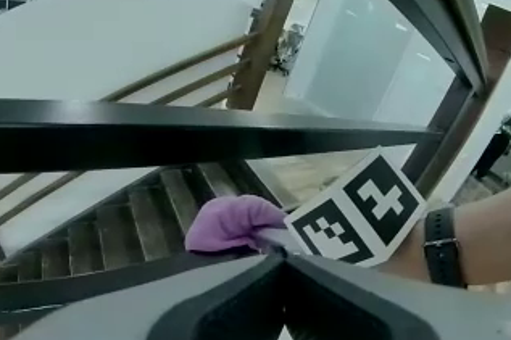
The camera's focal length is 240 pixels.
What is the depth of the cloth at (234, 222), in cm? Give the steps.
True size: about 6.3 cm
Endpoints: (234, 197), (235, 247)
Apparent size = sqrt((235 - 234)^2 + (247 - 197)^2) = 50 px
Distance = focal length * true size / apparent size = 240 * 6.3 / 50 = 30.2 cm
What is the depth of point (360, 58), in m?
3.071
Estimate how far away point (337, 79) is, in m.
3.361
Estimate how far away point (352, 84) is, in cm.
318.7
